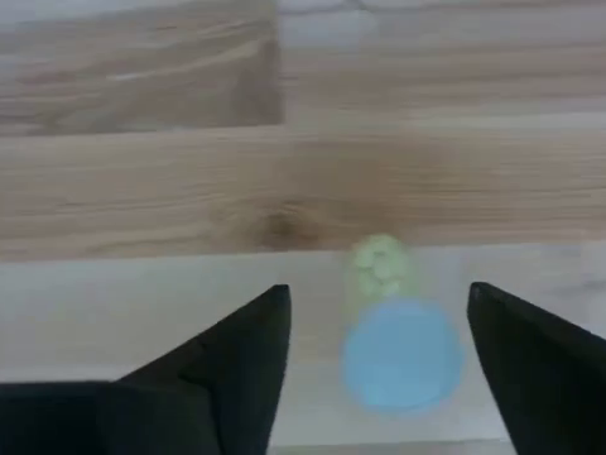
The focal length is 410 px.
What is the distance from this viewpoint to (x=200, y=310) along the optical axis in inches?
6.20

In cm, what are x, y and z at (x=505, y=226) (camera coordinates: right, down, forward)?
(7.1, 0.0, 13.7)

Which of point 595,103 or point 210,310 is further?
point 210,310

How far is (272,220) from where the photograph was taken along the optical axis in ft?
0.475

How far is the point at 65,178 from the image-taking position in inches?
5.80

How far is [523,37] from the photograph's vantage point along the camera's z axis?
12.0 cm

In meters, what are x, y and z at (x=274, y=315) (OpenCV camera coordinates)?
(-0.006, 0.018, 0.087)

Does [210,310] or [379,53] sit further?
[210,310]

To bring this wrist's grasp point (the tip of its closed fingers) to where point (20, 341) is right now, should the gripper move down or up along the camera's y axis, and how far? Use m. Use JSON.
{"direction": "down", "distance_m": 0.025}

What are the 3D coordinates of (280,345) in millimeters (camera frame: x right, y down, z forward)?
(-5, 27, 93)

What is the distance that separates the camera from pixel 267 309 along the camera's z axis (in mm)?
89

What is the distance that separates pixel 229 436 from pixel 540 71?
0.132 meters

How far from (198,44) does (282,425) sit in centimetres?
14.6

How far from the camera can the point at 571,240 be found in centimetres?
13.6

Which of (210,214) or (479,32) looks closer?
(479,32)

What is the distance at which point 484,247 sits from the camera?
140mm

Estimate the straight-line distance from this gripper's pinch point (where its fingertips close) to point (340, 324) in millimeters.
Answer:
49

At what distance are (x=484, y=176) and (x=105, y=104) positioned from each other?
0.127m

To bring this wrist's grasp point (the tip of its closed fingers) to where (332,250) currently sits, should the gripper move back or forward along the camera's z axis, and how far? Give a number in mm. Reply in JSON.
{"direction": "forward", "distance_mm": 38}

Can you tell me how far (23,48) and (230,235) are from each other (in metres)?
0.086

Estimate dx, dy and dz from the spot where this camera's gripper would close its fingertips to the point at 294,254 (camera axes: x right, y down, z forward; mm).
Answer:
(-23, -10, 40)

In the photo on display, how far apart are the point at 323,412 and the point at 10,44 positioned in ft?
0.553

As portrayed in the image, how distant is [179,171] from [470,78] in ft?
0.327

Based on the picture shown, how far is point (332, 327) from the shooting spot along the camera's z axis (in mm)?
155

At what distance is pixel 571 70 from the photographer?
12.1 cm
